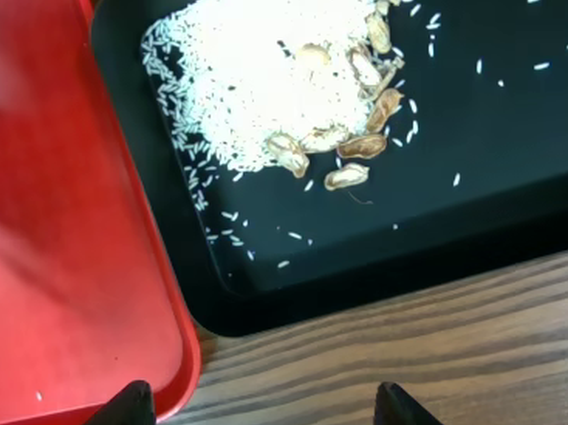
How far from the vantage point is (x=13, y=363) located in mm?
326

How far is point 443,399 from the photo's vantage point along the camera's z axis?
0.967ft

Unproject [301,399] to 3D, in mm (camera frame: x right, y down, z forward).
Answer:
(10, 115, 305)

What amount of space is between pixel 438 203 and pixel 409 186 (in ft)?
0.060

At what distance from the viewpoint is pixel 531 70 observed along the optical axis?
0.849 ft

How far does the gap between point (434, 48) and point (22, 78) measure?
23.4cm

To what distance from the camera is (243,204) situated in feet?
0.943

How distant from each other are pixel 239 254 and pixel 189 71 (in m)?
0.107

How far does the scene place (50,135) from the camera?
29.5 cm

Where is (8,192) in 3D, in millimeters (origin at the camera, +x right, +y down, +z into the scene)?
(-172, -13, 305)

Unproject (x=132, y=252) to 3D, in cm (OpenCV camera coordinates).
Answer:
(-9.2, 2.4, 30.1)

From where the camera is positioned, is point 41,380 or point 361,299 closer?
point 361,299

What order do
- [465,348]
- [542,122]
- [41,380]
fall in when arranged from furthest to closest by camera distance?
[41,380]
[465,348]
[542,122]

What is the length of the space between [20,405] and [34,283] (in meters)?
0.090

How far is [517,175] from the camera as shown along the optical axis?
0.881ft

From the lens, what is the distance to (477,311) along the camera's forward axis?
284mm

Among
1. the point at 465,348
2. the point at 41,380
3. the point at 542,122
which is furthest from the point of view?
the point at 41,380

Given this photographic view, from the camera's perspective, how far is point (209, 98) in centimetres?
27.9

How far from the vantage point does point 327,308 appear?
0.267 metres

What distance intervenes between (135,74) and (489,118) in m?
0.190

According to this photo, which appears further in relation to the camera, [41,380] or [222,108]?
[41,380]

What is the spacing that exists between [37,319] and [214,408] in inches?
5.05
